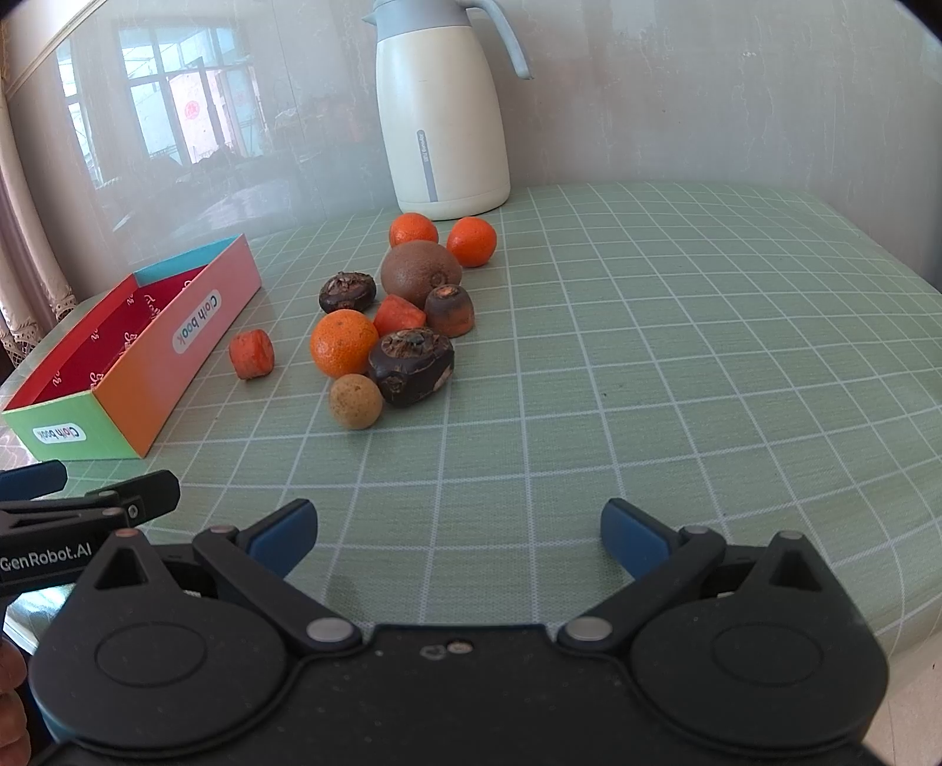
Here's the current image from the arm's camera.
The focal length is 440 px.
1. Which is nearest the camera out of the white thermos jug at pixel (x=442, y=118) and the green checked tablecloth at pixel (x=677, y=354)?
green checked tablecloth
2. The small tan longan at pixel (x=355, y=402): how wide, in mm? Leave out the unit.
25
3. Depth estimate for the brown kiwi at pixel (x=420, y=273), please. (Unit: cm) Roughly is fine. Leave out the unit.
27
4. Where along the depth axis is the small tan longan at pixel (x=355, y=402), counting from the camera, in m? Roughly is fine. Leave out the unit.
0.20
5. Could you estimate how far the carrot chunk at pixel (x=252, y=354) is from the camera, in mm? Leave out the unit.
252
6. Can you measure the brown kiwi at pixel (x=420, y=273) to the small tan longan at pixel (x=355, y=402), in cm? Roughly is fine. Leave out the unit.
11
